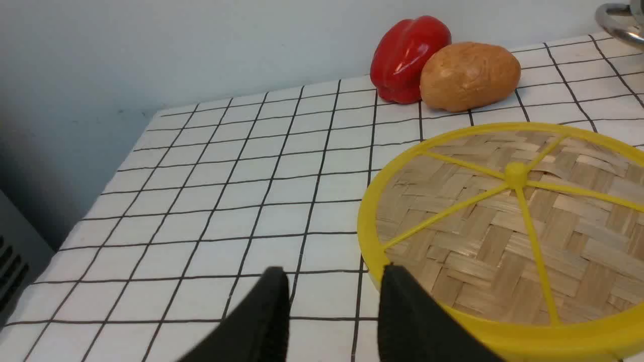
distance camera to the lid at pixel (503, 227)	29 cm
the spot at pixel (586, 71) behind the spot at pixel (525, 167) (depth)	16 cm
farthest of the spot at pixel (100, 83) and the spot at pixel (79, 318)	The spot at pixel (100, 83)
estimated depth of the spot at pixel (572, 188)	30 cm
Euclidean distance the lid at pixel (503, 227) to the spot at pixel (434, 139)	14 cm
the spot at pixel (478, 228) depth from viewpoint	29 cm
camera range to the spot at pixel (434, 139)	40 cm
